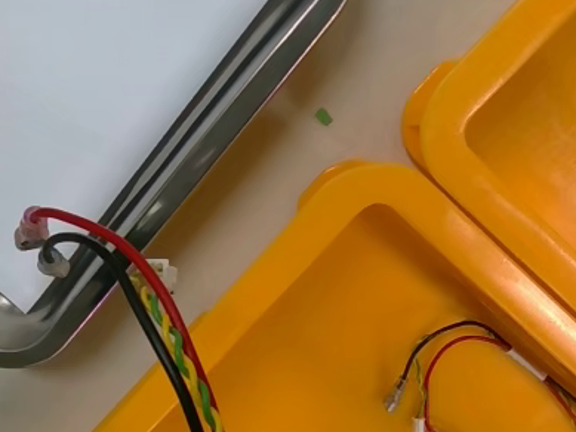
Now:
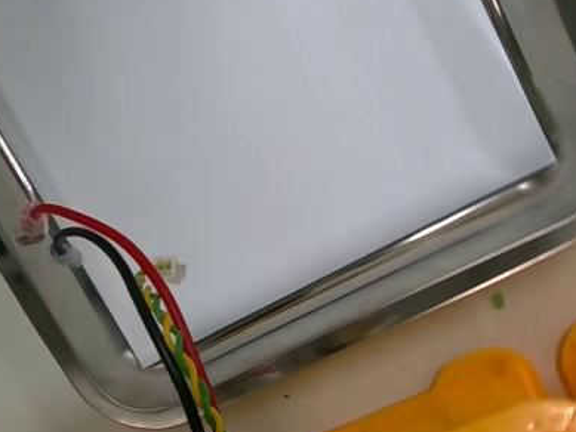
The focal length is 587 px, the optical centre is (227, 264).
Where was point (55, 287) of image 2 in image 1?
out of view
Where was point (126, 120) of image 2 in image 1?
out of view
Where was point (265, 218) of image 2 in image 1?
[68, 125]
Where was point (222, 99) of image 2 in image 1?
out of view
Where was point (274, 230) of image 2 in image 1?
[81, 132]
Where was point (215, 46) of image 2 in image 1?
out of view
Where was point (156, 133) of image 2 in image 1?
out of view
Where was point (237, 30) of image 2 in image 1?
out of view
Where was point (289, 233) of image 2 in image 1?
[95, 130]
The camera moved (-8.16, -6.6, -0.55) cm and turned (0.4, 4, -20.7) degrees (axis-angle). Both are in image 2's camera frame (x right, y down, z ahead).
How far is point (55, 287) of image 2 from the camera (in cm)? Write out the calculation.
Match in image 1: out of view, so can't triangulate
Depth ~ 26.8 cm
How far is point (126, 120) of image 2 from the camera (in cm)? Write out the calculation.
Match in image 1: out of view, so can't triangulate
Depth ~ 26.4 cm
